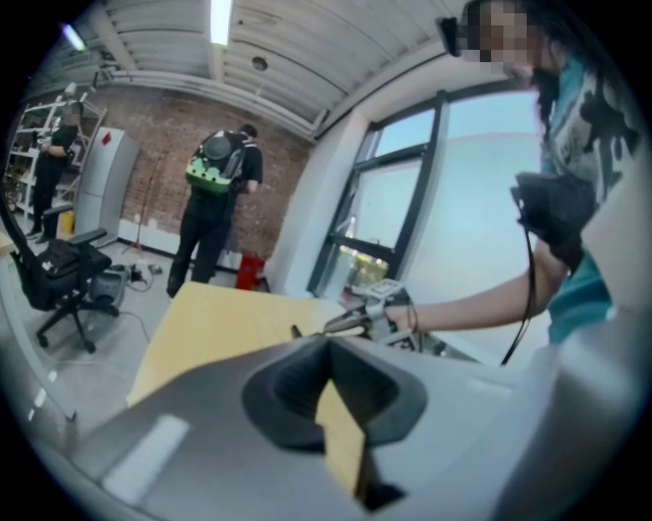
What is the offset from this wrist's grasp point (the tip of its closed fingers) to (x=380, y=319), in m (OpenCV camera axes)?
(0.089, 0.055, 0.155)

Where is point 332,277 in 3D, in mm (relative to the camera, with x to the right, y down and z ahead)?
(55, 206, 1858)

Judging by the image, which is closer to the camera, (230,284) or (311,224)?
(311,224)

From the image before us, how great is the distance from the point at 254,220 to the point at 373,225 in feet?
6.45

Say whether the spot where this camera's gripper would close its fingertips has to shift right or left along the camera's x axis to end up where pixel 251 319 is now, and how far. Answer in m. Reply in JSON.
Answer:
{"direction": "left", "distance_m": 0.227}

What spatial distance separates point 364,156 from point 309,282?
1676 mm

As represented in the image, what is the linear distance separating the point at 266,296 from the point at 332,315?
0.28 meters

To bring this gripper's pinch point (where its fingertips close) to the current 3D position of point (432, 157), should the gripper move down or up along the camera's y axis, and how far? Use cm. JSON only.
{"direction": "up", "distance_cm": 76.9}

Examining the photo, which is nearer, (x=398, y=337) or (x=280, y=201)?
(x=398, y=337)

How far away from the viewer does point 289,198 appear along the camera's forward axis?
101.80 inches

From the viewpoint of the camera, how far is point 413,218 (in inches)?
34.93

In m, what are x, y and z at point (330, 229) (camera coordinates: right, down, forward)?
(0.028, -0.358, 1.737)

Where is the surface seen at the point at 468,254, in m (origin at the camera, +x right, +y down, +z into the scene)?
(0.758, -0.031, 0.662)

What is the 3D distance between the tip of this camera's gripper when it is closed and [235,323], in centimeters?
36.5

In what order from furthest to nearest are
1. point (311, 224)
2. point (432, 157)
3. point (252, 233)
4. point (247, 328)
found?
point (252, 233) > point (311, 224) > point (432, 157) > point (247, 328)

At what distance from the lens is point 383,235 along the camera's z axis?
126.9 cm

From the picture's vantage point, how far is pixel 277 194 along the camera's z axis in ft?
8.08

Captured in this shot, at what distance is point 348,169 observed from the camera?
1.65 metres

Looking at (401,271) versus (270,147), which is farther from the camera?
(270,147)

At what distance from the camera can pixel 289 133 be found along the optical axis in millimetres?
2217

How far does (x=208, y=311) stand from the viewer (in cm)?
34.1

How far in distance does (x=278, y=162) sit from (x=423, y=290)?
2.77 metres

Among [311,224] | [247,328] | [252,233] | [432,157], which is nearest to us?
[247,328]

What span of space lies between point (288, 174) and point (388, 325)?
2.84 m

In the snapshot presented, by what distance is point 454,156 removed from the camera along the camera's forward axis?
2.515ft

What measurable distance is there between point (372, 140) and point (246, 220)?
2.21 metres

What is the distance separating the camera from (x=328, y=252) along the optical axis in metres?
1.80
